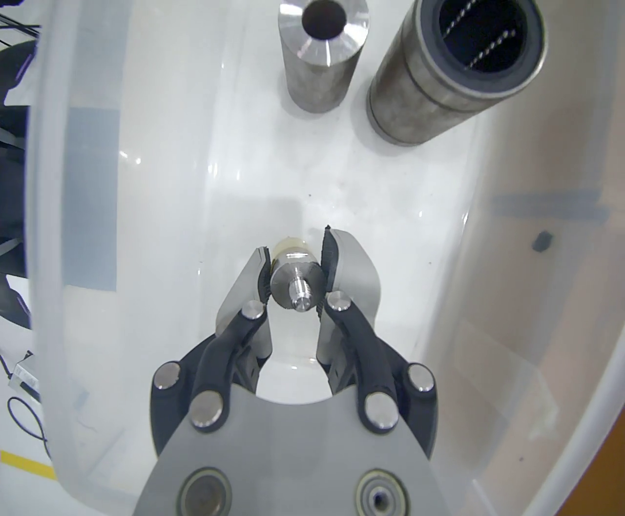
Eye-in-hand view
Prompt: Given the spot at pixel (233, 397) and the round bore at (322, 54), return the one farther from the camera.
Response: The round bore at (322, 54)

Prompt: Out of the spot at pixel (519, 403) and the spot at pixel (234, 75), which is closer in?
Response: The spot at pixel (519, 403)

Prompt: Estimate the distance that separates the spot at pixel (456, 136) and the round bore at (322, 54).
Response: Approx. 4.1 inches

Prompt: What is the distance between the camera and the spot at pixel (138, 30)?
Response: Approx. 5.2 inches

